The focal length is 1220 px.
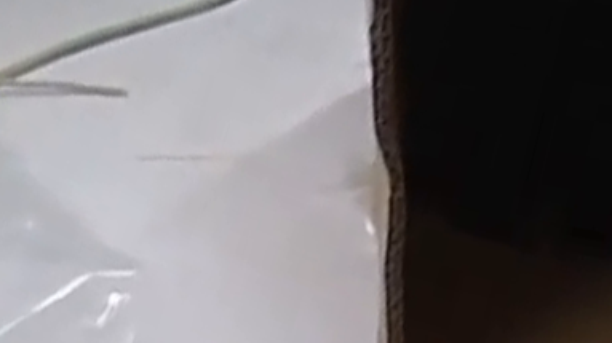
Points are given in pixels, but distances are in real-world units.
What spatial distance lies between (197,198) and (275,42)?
0.149 metres

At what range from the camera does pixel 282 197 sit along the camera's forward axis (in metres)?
0.635

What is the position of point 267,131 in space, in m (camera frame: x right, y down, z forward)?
(-0.022, -0.022, 0.685)

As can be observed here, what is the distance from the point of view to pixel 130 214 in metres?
0.615

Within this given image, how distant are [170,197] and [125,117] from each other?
7.8 centimetres

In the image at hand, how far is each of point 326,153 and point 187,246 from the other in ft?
0.294

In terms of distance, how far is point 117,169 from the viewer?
2.124ft

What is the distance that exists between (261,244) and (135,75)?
170 millimetres

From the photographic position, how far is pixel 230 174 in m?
0.652

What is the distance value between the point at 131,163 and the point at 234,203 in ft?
0.211

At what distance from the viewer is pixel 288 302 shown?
59.6 cm

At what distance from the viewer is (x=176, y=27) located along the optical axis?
773mm

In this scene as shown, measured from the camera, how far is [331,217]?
2.036 ft

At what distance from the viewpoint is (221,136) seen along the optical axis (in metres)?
0.688

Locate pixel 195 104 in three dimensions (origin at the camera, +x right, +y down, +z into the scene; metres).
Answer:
(-0.063, -0.038, 0.694)

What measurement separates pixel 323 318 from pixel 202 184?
104mm

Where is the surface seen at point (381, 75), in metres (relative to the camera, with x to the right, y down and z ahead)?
(0.023, -0.030, 0.381)

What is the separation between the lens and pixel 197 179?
2.131 ft
